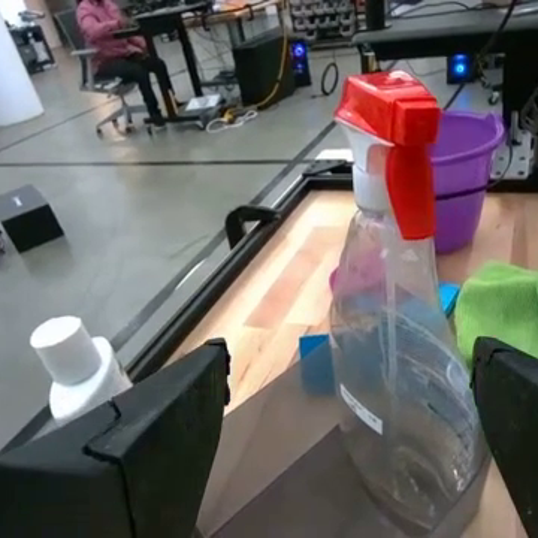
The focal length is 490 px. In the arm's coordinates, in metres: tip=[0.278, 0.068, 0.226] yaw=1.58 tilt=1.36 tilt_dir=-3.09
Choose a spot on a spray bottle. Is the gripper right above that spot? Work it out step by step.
Spray bottle: at (402, 359)
Where the gripper would land: below the image
Offset right in the image ≈ 0.020 m
Offset up in the image ≈ 0.102 m
Image right, in the arm's axes = (cos(yaw), sin(yaw)) = (cos(1.58), sin(1.58)) = (-0.009, 1.000)
Image up, in the arm's axes = (-sin(yaw), cos(yaw)) = (-1.000, -0.009)
Move = offset right * image right + offset up * image up = 0.020 * (-0.009, 1.000) + 0.102 * (-1.000, -0.009) = (-0.102, 0.019) m
Target = tip + move = (0.278, 0.068) + (-0.102, 0.019) = (0.176, 0.087) m
Distance to move = sqrt((-0.102)^2 + 0.019^2) = 0.104 m
Lined up (within 0.02 m)? 0.104 >= 0.02, so no
